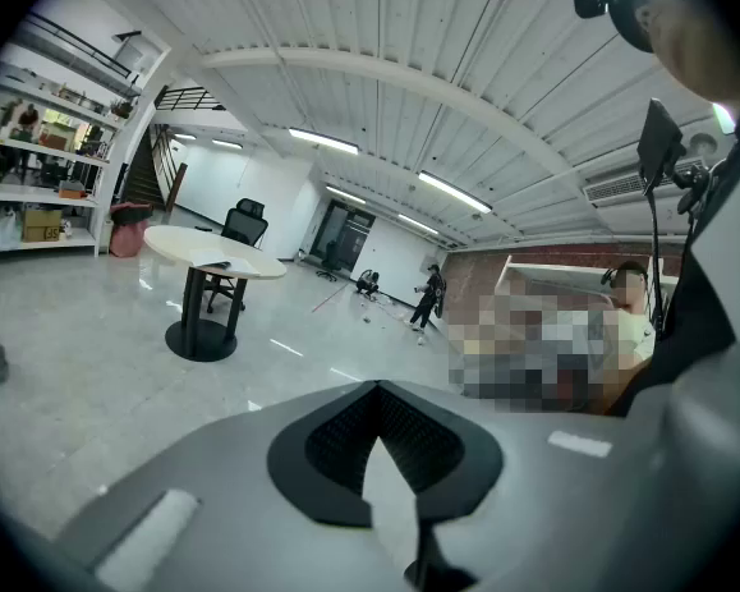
Question: What's the range from the camera to point x=290, y=209 in feet? Roughly is fine.
Answer: 15

Question: How far is point x=501, y=246 located from point x=414, y=223 in feet? Roughly is fine.
Answer: 8

Question: What's the camera's distance to point x=414, y=223 in feet? Roughly is fine.
Answer: 17

Question: How far away from the viewer does point x=325, y=193 sit in feet? Roughly is fine.
Answer: 18

Question: Now determine: point x=312, y=171 or point x=294, y=265, which is farther from the camera?
Answer: point x=294, y=265

Question: How far from the camera would you say point x=501, y=246 is in feet? Roughly is fine.
Answer: 12

